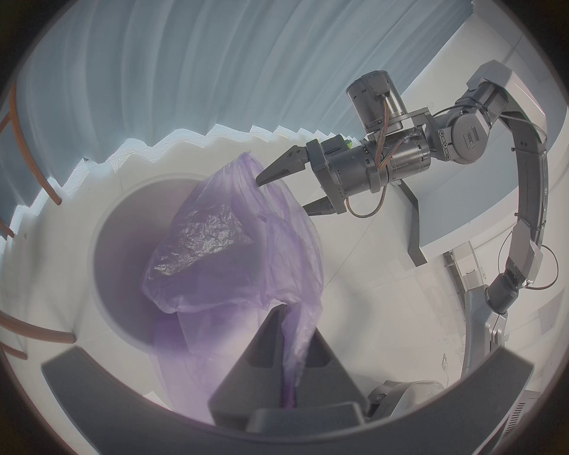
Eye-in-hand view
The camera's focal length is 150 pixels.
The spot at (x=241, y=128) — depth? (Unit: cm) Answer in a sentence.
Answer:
Along the camera's viewing axis, the spot at (x=241, y=128) is 66 centimetres out.
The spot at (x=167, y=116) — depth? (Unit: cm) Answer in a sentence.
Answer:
Along the camera's viewing axis, the spot at (x=167, y=116) is 39 centimetres out.
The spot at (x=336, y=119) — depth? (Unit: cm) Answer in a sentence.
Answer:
Along the camera's viewing axis, the spot at (x=336, y=119) is 102 centimetres out.
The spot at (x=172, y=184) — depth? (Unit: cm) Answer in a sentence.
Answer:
Along the camera's viewing axis, the spot at (x=172, y=184) is 19 centimetres out.
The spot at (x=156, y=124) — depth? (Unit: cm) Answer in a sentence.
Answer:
Along the camera's viewing axis, the spot at (x=156, y=124) is 37 centimetres out.
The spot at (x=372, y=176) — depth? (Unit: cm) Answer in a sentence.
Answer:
Along the camera's viewing axis, the spot at (x=372, y=176) is 16 centimetres out.
